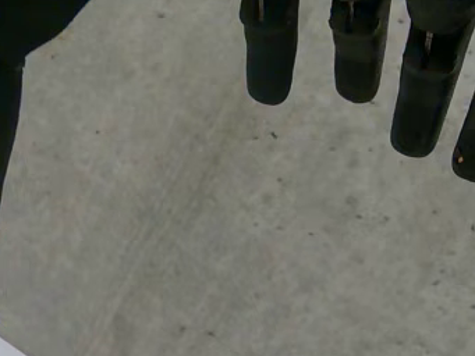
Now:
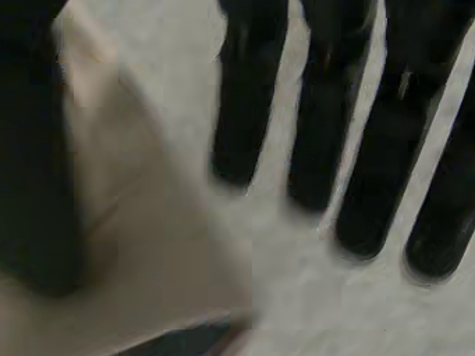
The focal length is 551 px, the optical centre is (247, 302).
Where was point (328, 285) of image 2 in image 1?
[279, 311]
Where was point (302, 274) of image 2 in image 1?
[259, 305]
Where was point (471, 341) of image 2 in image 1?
[389, 340]
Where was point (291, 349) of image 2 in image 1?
out of view
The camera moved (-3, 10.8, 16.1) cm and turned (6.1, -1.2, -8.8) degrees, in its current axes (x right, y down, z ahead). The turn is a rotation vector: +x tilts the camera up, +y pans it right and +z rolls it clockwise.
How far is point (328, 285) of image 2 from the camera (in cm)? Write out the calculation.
In image 1: (279, 311)
Lens distortion: small
Corrected for the turn = (279, 311) rotated by (-6.1, 1.2, 8.8) degrees = (285, 376)
Parallax in y = 376 - 285 = 91 px
Pixels from centre = 376 - 302 = 74 px
Depth = (focal length * move down - pixels from centre * move ahead) / parallax = (551 * 10.8 - 74 * 16.1) / 91 = (5950.8 - 1191.4) / 91 = 4759.4 / 91 = 52.3 cm
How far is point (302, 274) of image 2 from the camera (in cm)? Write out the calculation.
In image 1: (259, 305)
Lens distortion: small
Corrected for the turn = (259, 305) rotated by (-6.1, 1.2, 8.8) degrees = (266, 366)
Parallax in y = 366 - 274 = 92 px
Pixels from centre = 366 - 302 = 64 px
Depth = (focal length * move down - pixels from centre * move ahead) / parallax = (551 * 10.8 - 64 * 16.1) / 92 = (5950.8 - 1030.4) / 92 = 4920.4 / 92 = 53.5 cm
